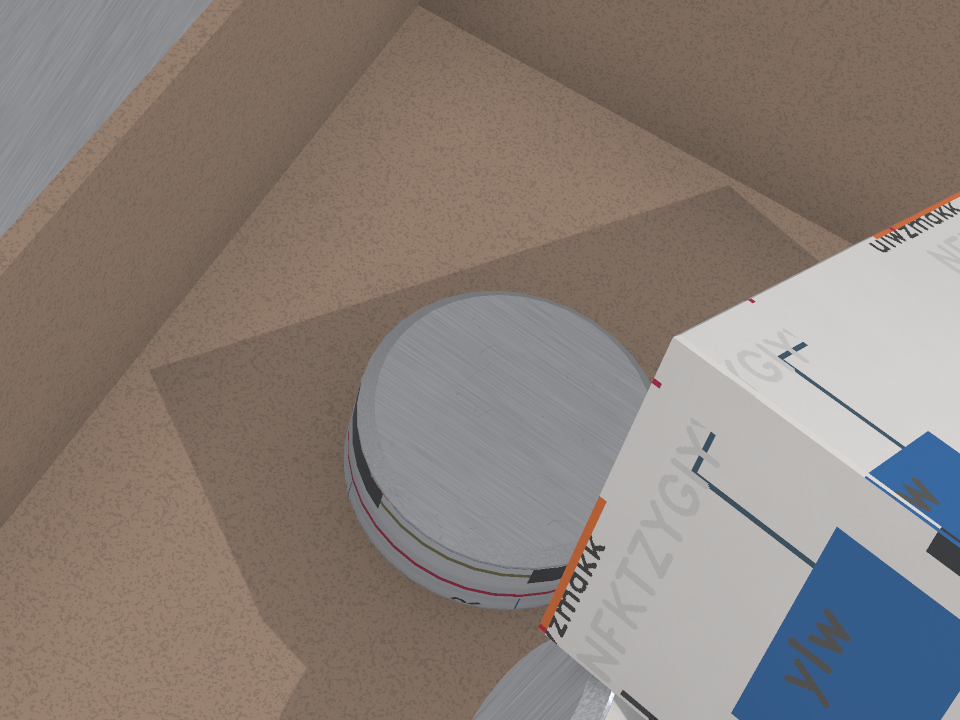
Tell me the distance from the camera to point (x=198, y=328). Answer in millimetres. Format: JSON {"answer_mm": 540}
Tell me the distance from the camera to the can located at (x=488, y=443). Answer in millimetres. Format: JSON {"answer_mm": 498}
Tell me the distance from the camera to point (x=113, y=473). Answer in millimetres. Format: JSON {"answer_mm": 511}
Tell me the distance from the camera to point (x=110, y=524). Answer in millimetres. Format: JSON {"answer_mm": 503}
